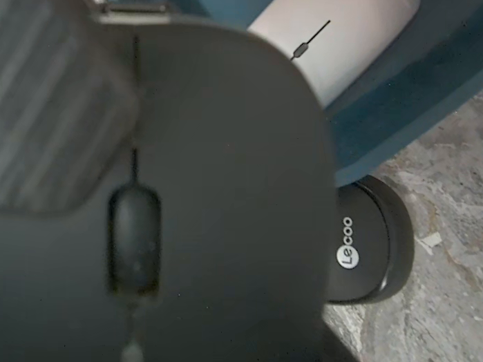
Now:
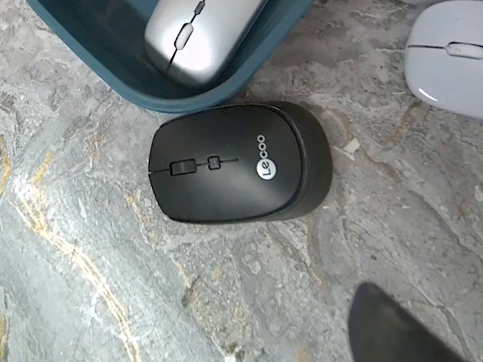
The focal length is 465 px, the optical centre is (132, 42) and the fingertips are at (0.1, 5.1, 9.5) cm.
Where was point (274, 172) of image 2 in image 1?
[355, 262]
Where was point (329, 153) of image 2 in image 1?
[412, 245]
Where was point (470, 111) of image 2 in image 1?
out of view
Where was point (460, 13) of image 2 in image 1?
out of view
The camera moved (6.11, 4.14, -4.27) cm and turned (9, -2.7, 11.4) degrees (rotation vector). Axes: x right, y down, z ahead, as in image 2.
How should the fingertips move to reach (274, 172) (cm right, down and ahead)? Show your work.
In image 1: (355, 262)
Lens distortion: small
With the camera's turn undone = (355, 262) rotated by (-9, 2.7, -11.4) degrees = (455, 308)
Disparity in x = 455 - 274 = 181 px
Pixels from centre = 455 - 132 = 323 px
Depth = (focal length × move right - pixels from centre × move ahead) / disparity = (465 × 6.11 - 323 × (-4.27)) / 181 = (2841.15 - (-1379.21)) / 181 = 4220.36 / 181 = 23.3 cm
Right of the camera ≈ 7.1 cm
Down from the camera ≈ 6.1 cm
From the fingertips = (right, down, depth) - fingertips = (7.1, 6.1, 23.3) - (0.1, 5.1, 9.5) = (7.0, 1.0, 13.8) cm
Between the fingers? no
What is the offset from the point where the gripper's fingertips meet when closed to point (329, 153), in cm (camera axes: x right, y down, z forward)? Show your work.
In image 1: (412, 245)
Lens distortion: small
With the camera's turn undone = (412, 245) rotated by (-9, 2.7, -11.4) degrees = (513, 276)
Disparity in x = 513 - 329 = 184 px
Pixels from centre = 513 - 132 = 381 px
Depth = (focal length × move right - pixels from centre × move ahead) / disparity = (465 × 6.11 - 381 × (-4.27)) / 184 = (2841.15 - (-1626.87)) / 184 = 4468.02 / 184 = 24.3 cm
Right of the camera ≈ 10.4 cm
Down from the camera ≈ 5.4 cm
From the fingertips = (right, down, depth) - fingertips = (10.4, 5.4, 24.3) - (0.1, 5.1, 9.5) = (10.3, 0.3, 14.8) cm
Between the fingers? no
